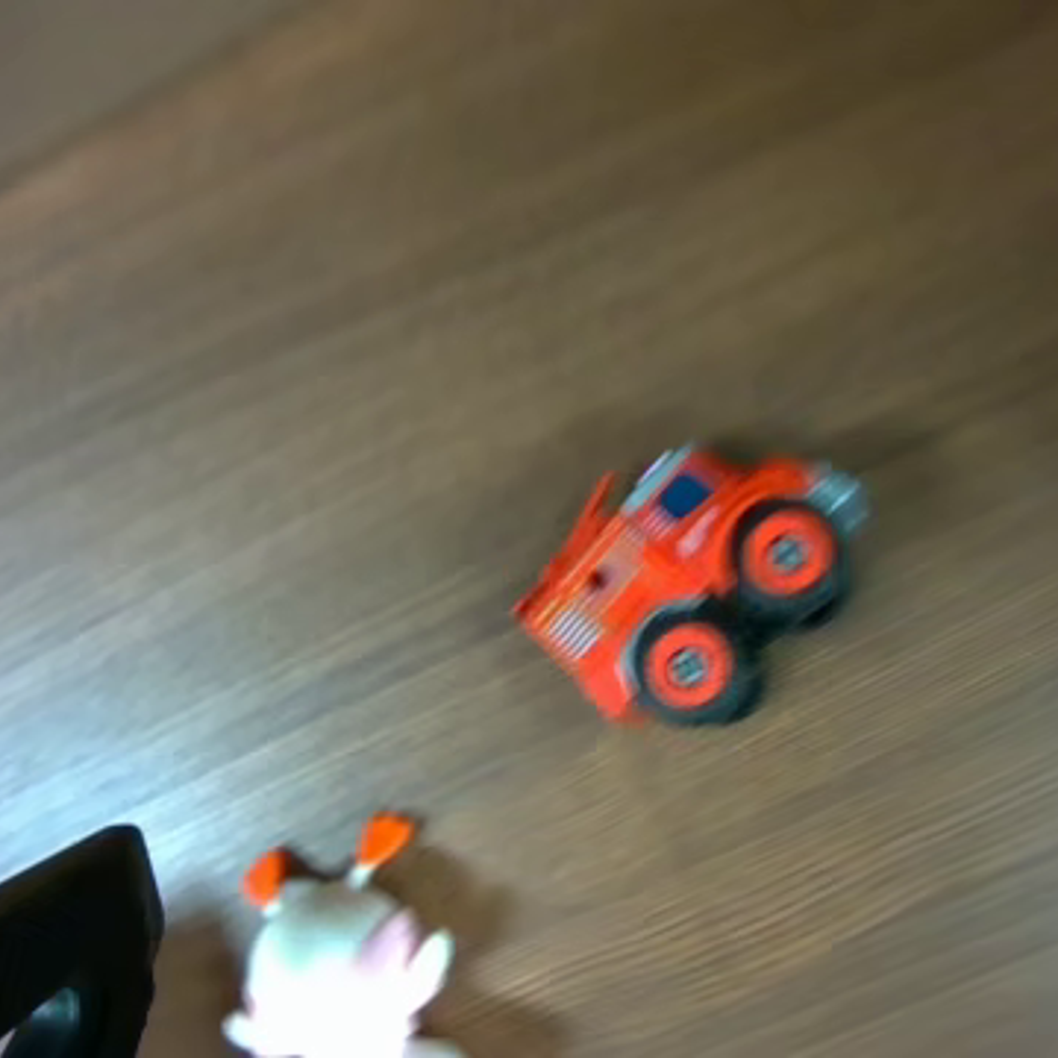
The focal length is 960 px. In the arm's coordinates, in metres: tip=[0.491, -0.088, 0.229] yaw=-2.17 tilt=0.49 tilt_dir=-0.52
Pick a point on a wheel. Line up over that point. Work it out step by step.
Wheel: pixel (692, 659)
Spot straight below the gripper: (664, 682)
Error right in the image: about 0.008 m
Error up in the image: about 0.006 m
Image right, in the arm's axes = (cos(yaw), sin(yaw)) = (cos(-2.17), sin(-2.17)) = (-0.564, -0.826)
Image up, in the arm's axes = (-sin(yaw), cos(yaw)) = (0.826, -0.564)
Move = error right * image right + error up * image up = 0.008 * (-0.564, -0.826) + 0.006 * (0.826, -0.564) = (0.000, -0.010) m
Target = tip + move = (0.491, -0.088) + (0.000, -0.010) = (0.491, -0.098) m
Length of the move = sqrt(0.000^2 + (-0.010)^2) = 0.010 m
Already lined up (within 0.02 m)? 0.010 < 0.02, so yes
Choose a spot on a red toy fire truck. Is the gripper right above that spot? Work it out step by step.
Red toy fire truck: pixel (692, 571)
Spot straight below the gripper: (664, 682)
Error right in the image: about 0.008 m
Error up in the image: about 0.033 m
Image right, in the arm's axes = (cos(yaw), sin(yaw)) = (cos(-2.17), sin(-2.17)) = (-0.564, -0.826)
Image up, in the arm's axes = (-sin(yaw), cos(yaw)) = (0.826, -0.564)
Move = error right * image right + error up * image up = 0.008 * (-0.564, -0.826) + 0.033 * (0.826, -0.564) = (0.023, -0.025) m
Target = tip + move = (0.491, -0.088) + (0.023, -0.025) = (0.514, -0.113) m
Length of the move = sqrt(0.023^2 + (-0.025)^2) = 0.034 m
Lined up (within 0.02 m)? 0.034 >= 0.02, so no
